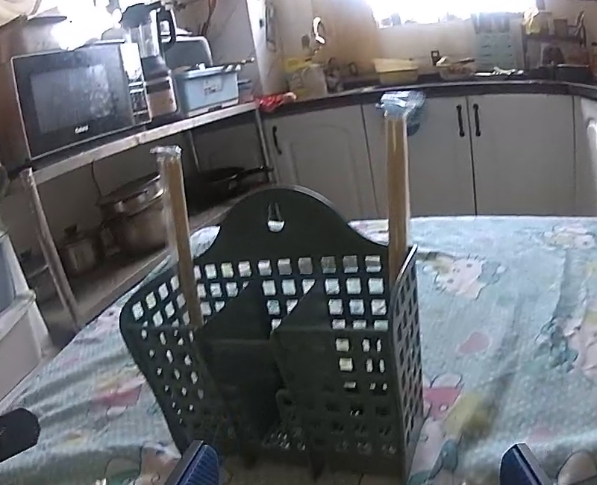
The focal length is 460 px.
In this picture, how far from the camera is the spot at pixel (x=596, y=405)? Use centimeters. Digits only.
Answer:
24.5
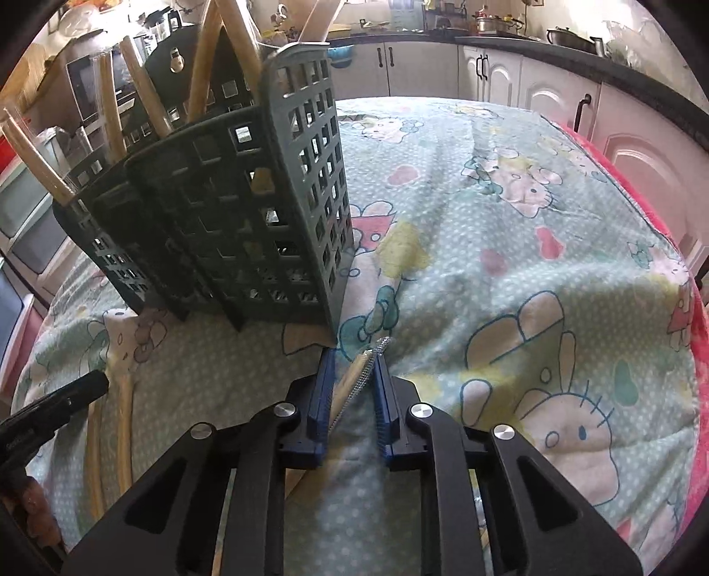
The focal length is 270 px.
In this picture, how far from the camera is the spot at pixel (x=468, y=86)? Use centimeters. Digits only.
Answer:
100.1
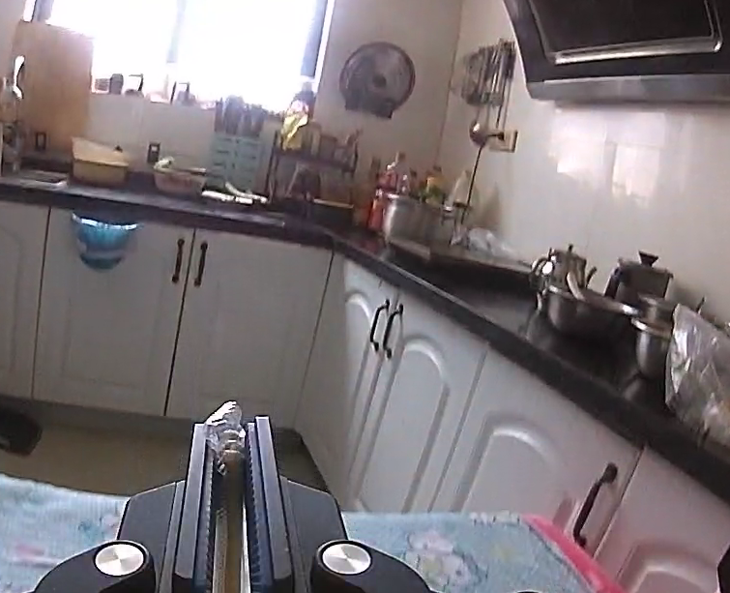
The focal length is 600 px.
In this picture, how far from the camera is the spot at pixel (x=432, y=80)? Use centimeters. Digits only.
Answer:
228.6
